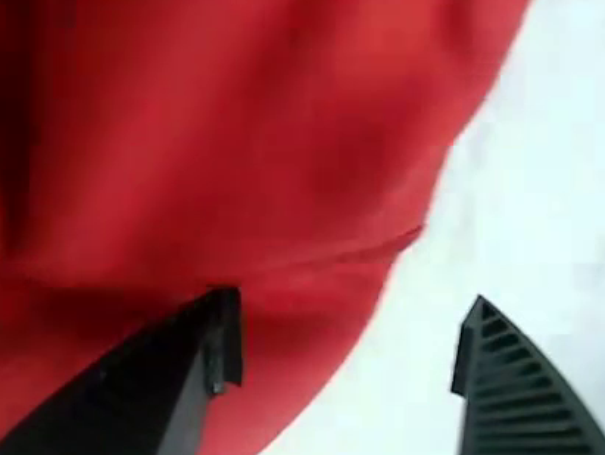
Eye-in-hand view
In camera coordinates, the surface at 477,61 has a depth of 12.6 cm.
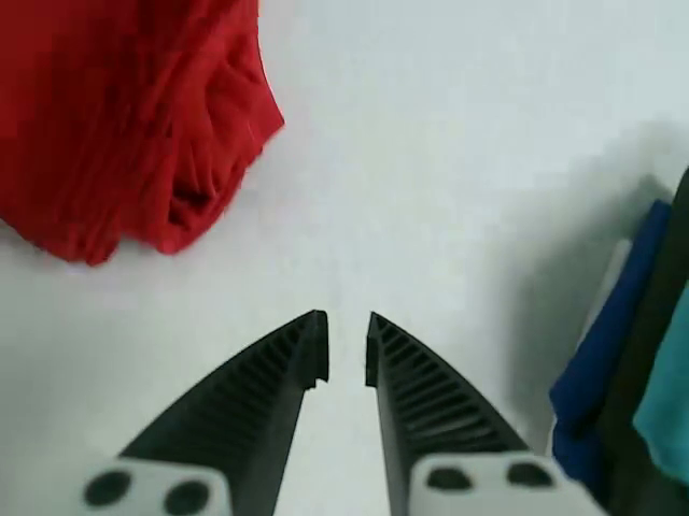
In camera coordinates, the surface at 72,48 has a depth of 18.2 cm.
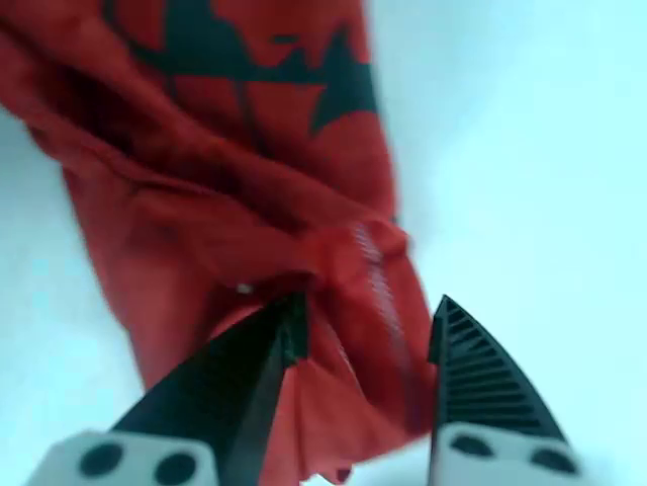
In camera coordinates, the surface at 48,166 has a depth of 14.8 cm.
